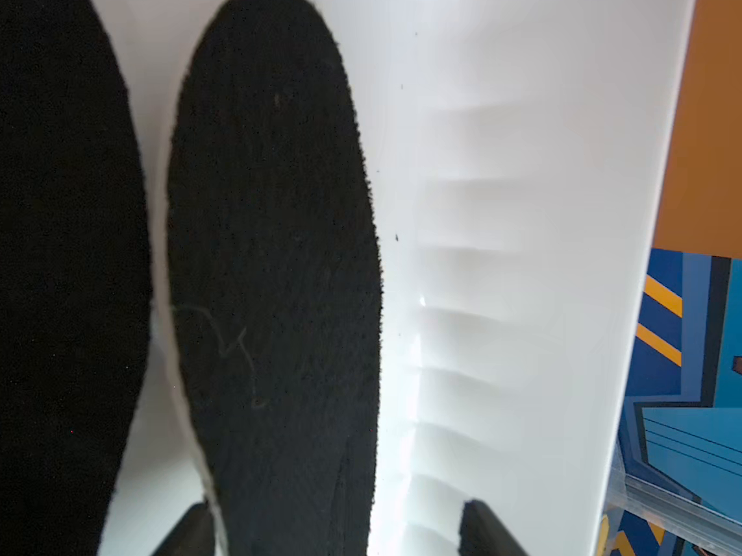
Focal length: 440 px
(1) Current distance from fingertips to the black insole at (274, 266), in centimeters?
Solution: About 5.6 centimetres.
